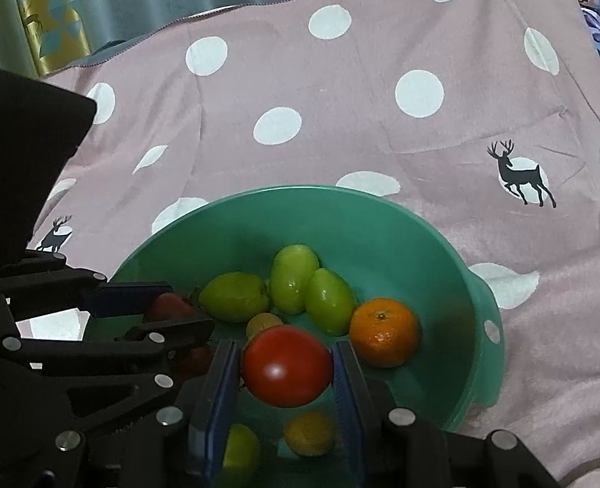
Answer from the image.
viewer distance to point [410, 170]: 37.2 cm
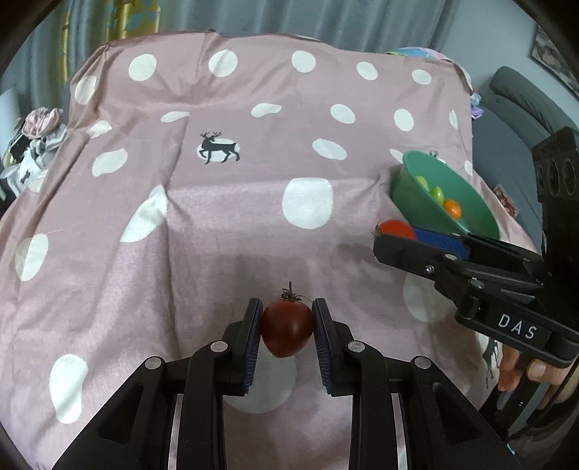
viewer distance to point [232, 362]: 7.2 cm
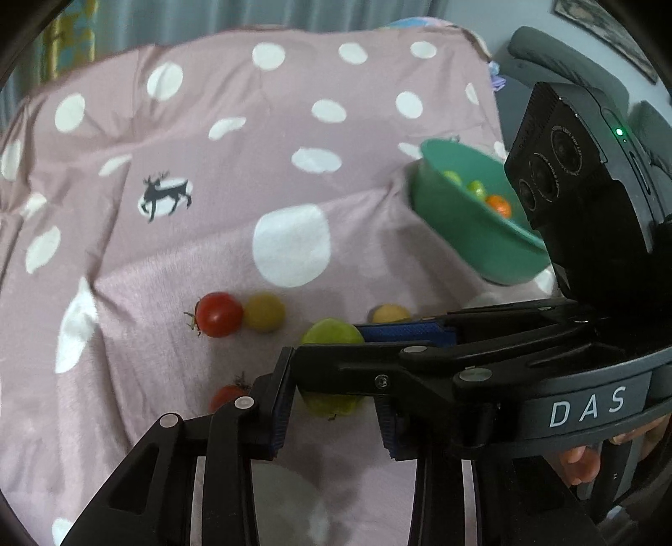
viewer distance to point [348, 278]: 20.6 cm
